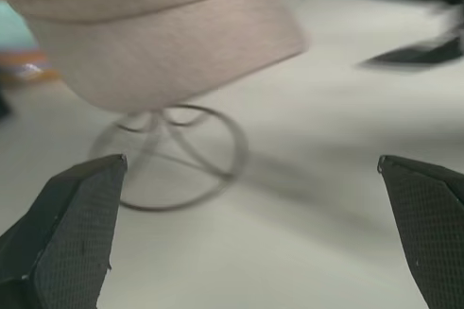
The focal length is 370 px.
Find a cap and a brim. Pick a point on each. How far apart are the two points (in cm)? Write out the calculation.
Cap: at (149, 5), depth ≈ 17.5 cm
Brim: at (152, 61), depth ≈ 17.9 cm
Offset in the image plane ≈ 2.6 cm
Depth offset = 17.9 - 17.5 = 0.4 cm
Distance = √(offset in the image plane² + depth offset²) = √(2.6² + 0.4²) = 2.6 cm
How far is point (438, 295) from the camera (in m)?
0.077
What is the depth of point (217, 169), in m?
0.342
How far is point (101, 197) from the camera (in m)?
0.084
